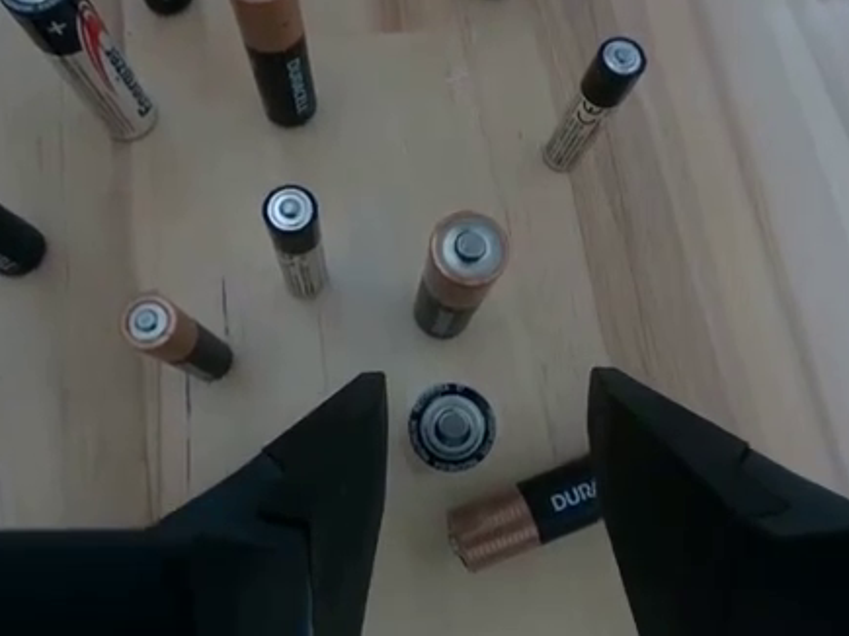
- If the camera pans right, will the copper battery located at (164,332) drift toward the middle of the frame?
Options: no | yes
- no
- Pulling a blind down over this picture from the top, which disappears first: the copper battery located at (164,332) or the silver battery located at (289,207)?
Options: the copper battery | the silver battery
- the silver battery
